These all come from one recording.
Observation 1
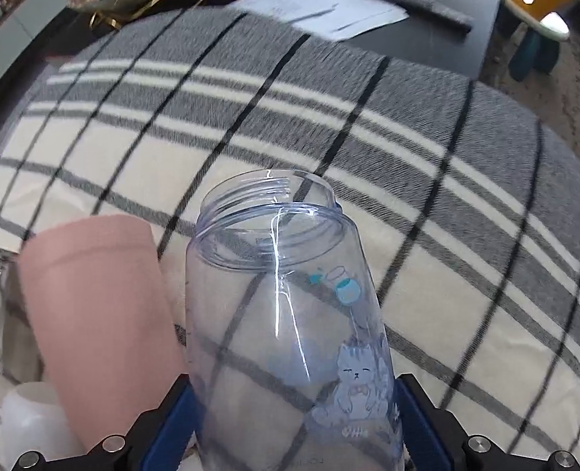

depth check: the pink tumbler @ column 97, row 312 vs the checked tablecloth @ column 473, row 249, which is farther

the checked tablecloth

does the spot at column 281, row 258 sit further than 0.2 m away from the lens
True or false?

false

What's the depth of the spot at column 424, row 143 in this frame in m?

0.177 m

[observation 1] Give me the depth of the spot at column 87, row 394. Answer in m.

0.097 m

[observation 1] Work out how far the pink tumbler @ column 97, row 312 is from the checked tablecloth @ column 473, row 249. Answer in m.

0.185 m

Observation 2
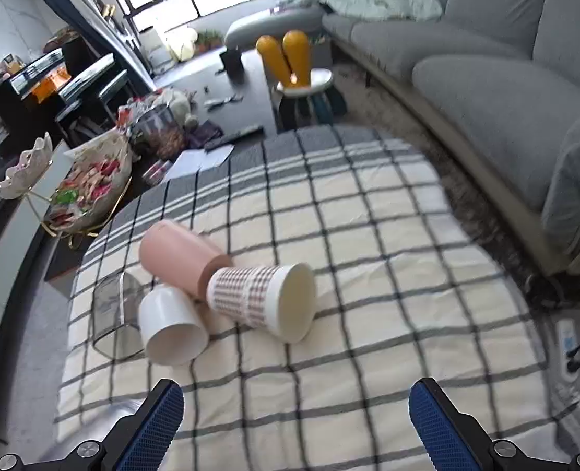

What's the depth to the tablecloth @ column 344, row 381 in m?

0.260 m

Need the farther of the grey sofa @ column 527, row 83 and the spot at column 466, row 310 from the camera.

the grey sofa @ column 527, row 83

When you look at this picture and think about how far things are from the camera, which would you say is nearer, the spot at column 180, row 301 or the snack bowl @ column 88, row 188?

the spot at column 180, row 301

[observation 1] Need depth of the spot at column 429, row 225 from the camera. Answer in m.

0.164 m

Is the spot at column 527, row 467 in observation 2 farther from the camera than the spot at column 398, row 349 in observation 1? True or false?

false

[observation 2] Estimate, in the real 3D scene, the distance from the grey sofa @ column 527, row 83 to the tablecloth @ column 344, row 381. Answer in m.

1.003 m

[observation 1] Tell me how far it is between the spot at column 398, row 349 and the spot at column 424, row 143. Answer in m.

0.120 m

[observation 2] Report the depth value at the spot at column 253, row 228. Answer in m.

0.419 m

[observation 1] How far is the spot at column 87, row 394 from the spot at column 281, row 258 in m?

0.094 m

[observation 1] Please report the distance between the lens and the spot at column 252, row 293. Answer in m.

0.097 m

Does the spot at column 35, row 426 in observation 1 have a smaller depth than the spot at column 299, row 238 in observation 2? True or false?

true

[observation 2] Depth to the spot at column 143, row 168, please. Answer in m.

0.832 m

